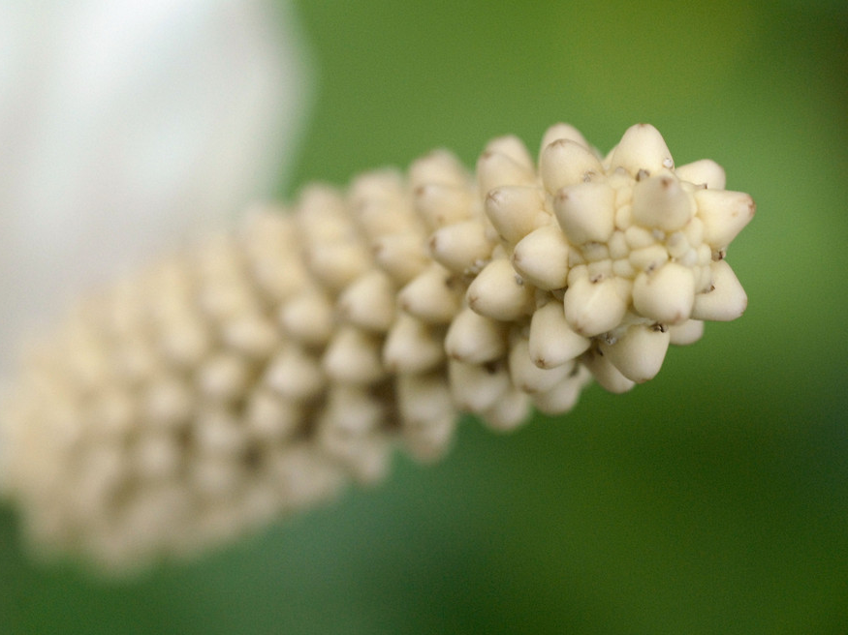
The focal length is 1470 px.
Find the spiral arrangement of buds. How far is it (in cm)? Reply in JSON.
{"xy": [361, 339], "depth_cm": 9.8}
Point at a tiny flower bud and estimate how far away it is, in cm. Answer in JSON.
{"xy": [501, 292], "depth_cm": 8.2}
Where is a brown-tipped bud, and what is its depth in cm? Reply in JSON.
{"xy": [567, 165], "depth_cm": 8.1}
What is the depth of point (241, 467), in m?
0.12
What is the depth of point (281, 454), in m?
0.11
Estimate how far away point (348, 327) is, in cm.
9.8
